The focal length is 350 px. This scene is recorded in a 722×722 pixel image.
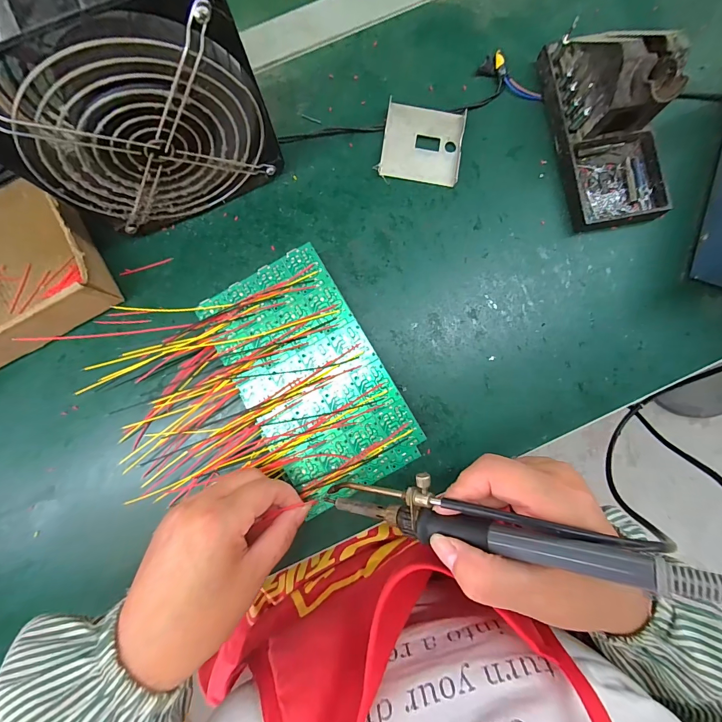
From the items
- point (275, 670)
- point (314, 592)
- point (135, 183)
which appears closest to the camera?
point (275, 670)

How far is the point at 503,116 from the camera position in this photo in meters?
0.314

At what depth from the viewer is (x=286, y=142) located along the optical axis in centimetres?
31.0

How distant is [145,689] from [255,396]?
0.164 m

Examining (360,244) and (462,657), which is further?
(360,244)

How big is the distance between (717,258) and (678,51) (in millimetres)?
154

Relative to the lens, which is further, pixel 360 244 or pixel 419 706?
pixel 360 244

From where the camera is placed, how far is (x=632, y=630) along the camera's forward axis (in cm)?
17.2

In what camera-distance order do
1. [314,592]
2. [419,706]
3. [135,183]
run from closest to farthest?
1. [419,706]
2. [135,183]
3. [314,592]

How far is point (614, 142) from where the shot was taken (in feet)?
0.973

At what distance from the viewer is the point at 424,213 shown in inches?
12.03

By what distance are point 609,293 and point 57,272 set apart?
0.475 meters

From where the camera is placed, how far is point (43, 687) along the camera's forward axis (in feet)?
0.540

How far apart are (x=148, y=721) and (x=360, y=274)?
299 mm

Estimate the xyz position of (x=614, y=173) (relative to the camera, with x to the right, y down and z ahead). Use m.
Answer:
(0.224, -0.166, 0.301)

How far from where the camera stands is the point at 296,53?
317 mm

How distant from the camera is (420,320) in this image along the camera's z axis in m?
0.298

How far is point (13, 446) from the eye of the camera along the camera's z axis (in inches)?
11.62

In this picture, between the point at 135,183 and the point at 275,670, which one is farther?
the point at 135,183

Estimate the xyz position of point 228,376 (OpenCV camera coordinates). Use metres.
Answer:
(-0.100, 0.011, 0.268)

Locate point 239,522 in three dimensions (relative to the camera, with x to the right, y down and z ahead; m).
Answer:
(-0.069, 0.092, 0.201)

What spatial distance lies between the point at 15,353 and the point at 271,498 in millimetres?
245

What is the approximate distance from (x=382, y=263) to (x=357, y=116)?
0.137 metres
